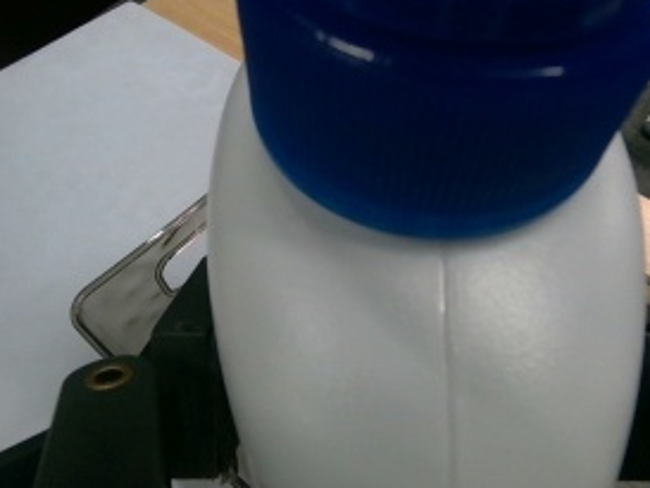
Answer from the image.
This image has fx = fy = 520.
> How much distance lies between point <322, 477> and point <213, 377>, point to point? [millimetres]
22
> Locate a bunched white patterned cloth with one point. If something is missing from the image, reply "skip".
skip
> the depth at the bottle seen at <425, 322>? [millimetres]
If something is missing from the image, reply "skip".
62
